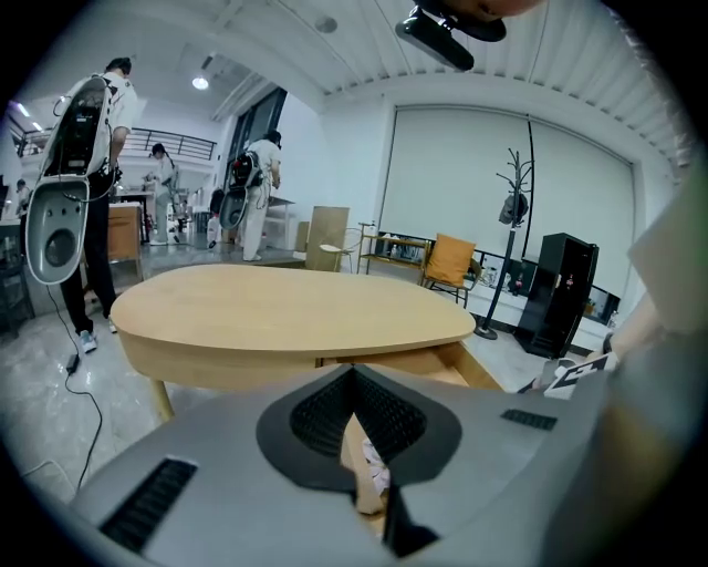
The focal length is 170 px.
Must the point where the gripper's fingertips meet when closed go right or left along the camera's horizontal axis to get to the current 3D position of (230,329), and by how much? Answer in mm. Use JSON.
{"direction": "left", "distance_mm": 205}

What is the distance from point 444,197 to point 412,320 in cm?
197.5

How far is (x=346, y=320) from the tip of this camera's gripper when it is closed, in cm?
22.2

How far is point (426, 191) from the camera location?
179.7cm

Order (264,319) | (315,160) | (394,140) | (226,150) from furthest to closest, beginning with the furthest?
1. (226,150)
2. (315,160)
3. (394,140)
4. (264,319)

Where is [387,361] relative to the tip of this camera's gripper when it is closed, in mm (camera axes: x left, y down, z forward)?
(-73, 126, 246)

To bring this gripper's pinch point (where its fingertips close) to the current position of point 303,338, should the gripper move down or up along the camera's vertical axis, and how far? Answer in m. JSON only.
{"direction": "down", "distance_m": 0.034}

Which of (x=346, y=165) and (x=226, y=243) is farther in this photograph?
(x=226, y=243)

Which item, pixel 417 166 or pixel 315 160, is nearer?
pixel 417 166

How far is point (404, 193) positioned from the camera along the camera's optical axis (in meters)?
1.934

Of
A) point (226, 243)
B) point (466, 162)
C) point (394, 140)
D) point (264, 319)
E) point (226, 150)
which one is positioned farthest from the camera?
point (226, 150)

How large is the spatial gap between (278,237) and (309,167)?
1258 mm

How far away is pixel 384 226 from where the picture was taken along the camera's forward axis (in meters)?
2.140

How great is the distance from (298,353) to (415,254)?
2.160 metres

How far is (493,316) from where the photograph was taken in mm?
1461

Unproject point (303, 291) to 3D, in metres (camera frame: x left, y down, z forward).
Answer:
(0.134, 0.025, 0.453)

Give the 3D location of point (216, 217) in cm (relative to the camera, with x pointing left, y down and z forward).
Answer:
(249.7, -120.3, 246.1)

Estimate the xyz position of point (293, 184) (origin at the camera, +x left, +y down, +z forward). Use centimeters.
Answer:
(99.9, -169.1, 253.9)

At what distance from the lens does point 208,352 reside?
0.186 m

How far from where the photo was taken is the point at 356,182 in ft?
6.566

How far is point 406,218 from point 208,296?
2.125m

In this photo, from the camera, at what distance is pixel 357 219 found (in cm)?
208.5

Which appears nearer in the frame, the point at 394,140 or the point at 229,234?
the point at 394,140

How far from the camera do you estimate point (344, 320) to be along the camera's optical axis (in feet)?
1.077

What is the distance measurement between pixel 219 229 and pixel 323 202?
209.1 centimetres

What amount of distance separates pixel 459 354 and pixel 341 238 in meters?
2.059

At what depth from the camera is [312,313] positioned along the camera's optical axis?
0.337m
